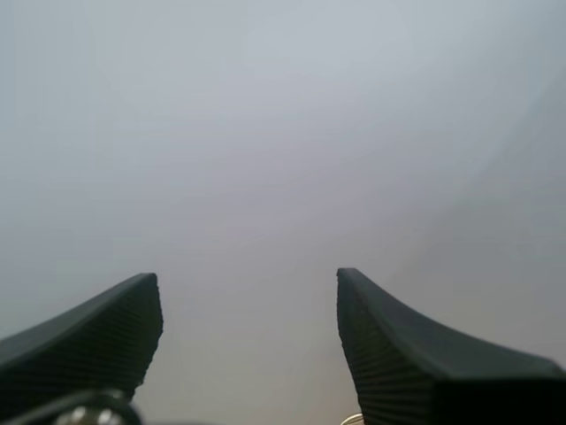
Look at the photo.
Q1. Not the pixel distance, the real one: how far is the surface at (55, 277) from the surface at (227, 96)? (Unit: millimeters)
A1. 351 millimeters

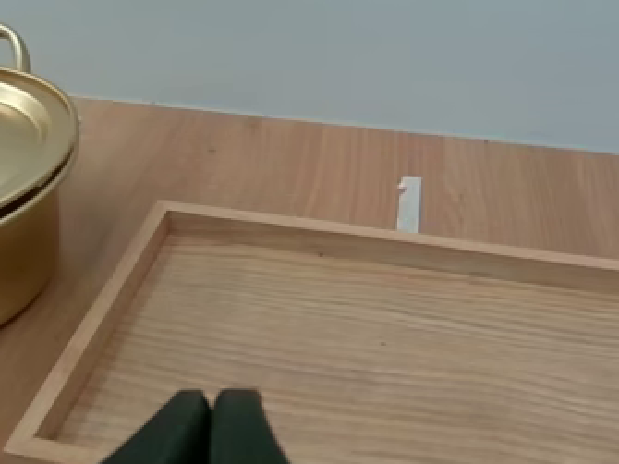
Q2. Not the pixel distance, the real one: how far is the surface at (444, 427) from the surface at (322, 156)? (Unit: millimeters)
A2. 226 millimeters

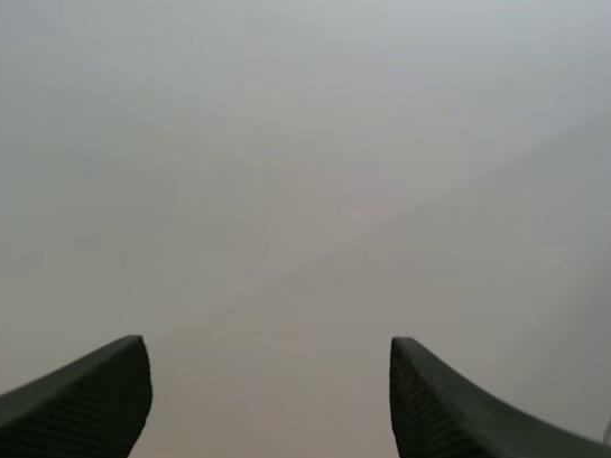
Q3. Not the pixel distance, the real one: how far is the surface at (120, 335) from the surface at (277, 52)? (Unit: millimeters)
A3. 351 millimeters

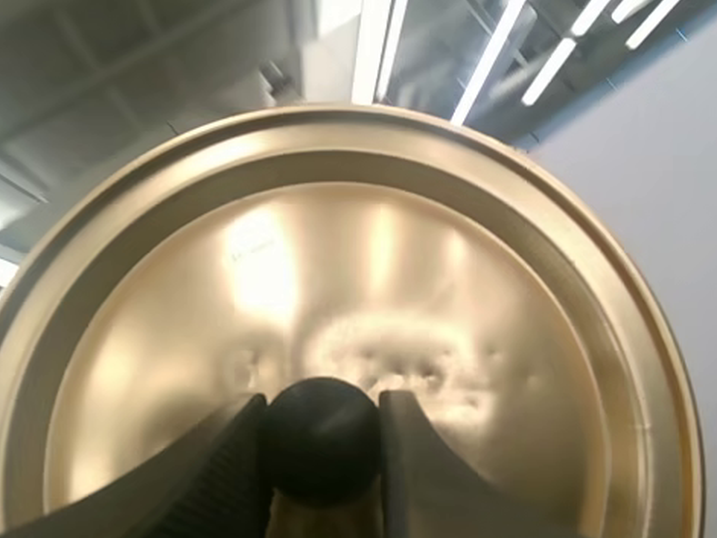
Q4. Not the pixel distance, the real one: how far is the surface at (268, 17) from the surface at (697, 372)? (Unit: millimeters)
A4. 2536 millimeters

